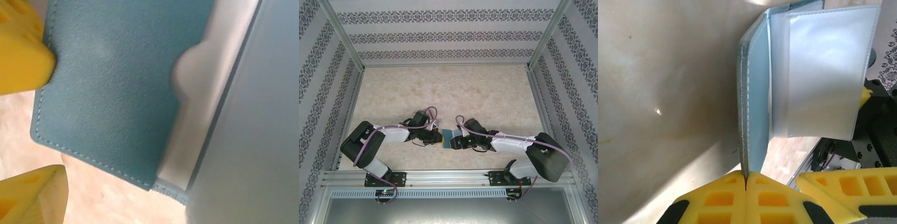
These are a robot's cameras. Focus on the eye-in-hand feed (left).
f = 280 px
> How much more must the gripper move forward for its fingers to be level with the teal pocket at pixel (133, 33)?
2.8cm
